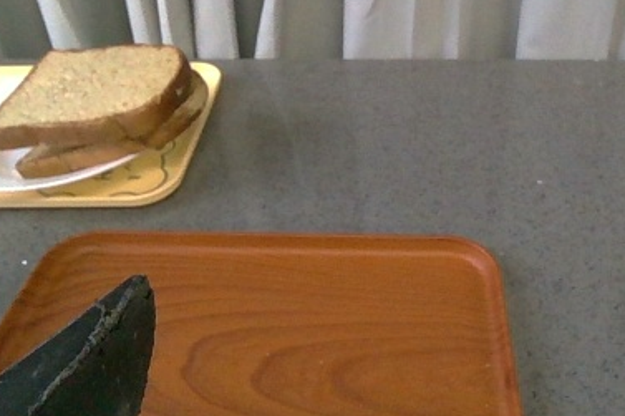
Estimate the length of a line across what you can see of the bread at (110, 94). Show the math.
True span ≈ 14.4 cm
Edges: (3, 103), (191, 89)
Span in pixels = √((191 - 3)² + (103 - 89)²) = 189 px
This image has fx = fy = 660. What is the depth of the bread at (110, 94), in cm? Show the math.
Distance from the camera = focal length · true span / span in pixels = 660 · 14.4 / 189 = 50.3 cm
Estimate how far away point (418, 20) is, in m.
0.673
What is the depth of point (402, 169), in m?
0.541
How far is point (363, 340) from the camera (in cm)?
39.4
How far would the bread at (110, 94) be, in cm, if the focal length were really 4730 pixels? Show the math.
Distance from the camera = focal length · true span / span in pixels = 4730 · 14.4 / 189 = 360.4 cm
